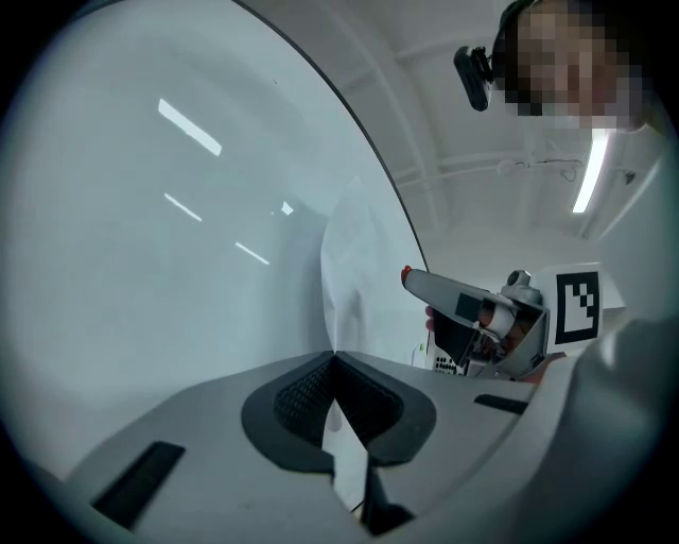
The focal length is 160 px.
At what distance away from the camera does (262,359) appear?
0.099 m

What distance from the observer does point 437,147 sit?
161.5 centimetres

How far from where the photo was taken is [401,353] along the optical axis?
0.321m

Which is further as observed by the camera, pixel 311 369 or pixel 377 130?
pixel 377 130

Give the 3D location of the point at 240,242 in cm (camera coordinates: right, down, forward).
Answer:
(-6.4, -1.9, 9.5)

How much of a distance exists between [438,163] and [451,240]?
144.9cm

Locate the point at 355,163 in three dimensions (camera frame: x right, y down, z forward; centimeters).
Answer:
(2.7, -17.0, 22.0)

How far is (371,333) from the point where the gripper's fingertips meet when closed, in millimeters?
116

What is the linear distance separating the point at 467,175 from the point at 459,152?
1.186 ft

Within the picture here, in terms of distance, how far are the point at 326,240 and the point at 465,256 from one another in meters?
3.254

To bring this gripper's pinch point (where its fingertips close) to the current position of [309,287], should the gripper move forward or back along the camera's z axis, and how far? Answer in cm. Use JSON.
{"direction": "forward", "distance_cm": 2.8}

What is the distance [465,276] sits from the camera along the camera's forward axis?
7.903 feet

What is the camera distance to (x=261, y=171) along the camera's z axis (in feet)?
0.347

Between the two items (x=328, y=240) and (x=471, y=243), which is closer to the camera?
(x=328, y=240)

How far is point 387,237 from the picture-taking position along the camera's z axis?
289 millimetres

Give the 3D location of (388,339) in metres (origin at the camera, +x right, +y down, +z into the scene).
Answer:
(0.089, 0.119, 0.264)

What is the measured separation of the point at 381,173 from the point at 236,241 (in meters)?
0.319

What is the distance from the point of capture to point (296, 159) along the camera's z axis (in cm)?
13.3

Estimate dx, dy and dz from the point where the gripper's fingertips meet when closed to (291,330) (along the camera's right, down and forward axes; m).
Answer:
(-0.045, -0.007, 0.010)

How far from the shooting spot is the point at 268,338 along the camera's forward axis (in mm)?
105

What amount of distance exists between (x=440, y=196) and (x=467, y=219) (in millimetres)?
717

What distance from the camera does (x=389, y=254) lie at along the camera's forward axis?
0.288 m

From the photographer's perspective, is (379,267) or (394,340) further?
(394,340)

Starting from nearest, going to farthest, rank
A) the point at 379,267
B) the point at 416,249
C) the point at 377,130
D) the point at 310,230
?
the point at 310,230
the point at 379,267
the point at 416,249
the point at 377,130

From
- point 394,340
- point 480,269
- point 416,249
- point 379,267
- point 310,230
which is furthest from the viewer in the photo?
point 480,269

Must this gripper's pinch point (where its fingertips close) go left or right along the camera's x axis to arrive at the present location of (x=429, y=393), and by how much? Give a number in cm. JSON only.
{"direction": "right", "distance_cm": 3.0}

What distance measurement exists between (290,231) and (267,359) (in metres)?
0.101
